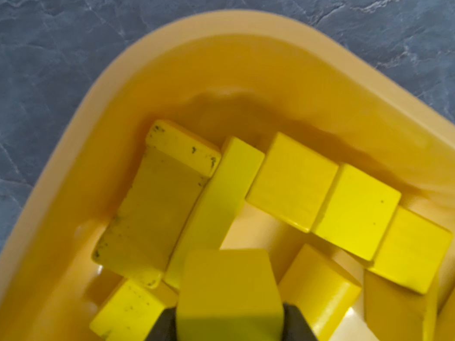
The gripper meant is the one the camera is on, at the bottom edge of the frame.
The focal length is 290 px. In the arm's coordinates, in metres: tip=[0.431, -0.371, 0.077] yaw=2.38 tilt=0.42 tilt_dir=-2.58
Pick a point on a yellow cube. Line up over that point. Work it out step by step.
Yellow cube: at (230, 310)
Where the gripper would land: (224, 324)
Gap right in the picture ≈ 0.000 m
Gap up in the picture ≈ 0.013 m
Picture right, in the arm's axes = (cos(yaw), sin(yaw)) = (cos(2.38), sin(2.38)) = (-0.724, 0.690)
Picture up, in the arm's axes = (-sin(yaw), cos(yaw)) = (-0.690, -0.724)
Move = gap right * picture right + gap up * picture up = 0.000 * (-0.724, 0.690) + 0.013 * (-0.690, -0.724) = (-0.009, -0.009) m
New position = tip + move = (0.431, -0.371) + (-0.009, -0.009) = (0.422, -0.380) m
Length of the move = sqrt((-0.009)^2 + (-0.009)^2) = 0.013 m
Lined up already (within 0.02 m)? 0.013 < 0.02, so yes
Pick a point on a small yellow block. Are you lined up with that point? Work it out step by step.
Small yellow block: at (218, 205)
Where the gripper would land: (224, 324)
Gap right in the picture ≈ 0.000 m
Gap up in the picture ≈ 0.032 m
Picture right, in the arm's axes = (cos(yaw), sin(yaw)) = (cos(2.38), sin(2.38)) = (-0.724, 0.690)
Picture up, in the arm's axes = (-sin(yaw), cos(yaw)) = (-0.690, -0.724)
Move = gap right * picture right + gap up * picture up = 0.000 * (-0.724, 0.690) + 0.032 * (-0.690, -0.724) = (-0.022, -0.023) m
New position = tip + move = (0.431, -0.371) + (-0.022, -0.023) = (0.409, -0.394) m
Length of the move = sqrt((-0.022)^2 + (-0.023)^2) = 0.032 m
Lined up (within 0.02 m)? 0.032 >= 0.02, so no
